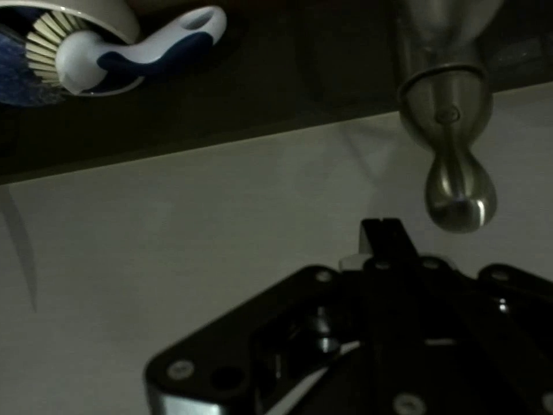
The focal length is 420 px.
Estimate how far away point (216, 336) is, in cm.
9.6
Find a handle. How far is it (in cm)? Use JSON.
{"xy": [180, 44], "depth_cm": 33.3}
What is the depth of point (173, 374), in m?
0.084
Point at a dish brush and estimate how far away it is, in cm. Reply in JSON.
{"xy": [78, 62], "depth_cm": 33.4}
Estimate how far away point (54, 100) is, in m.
0.389
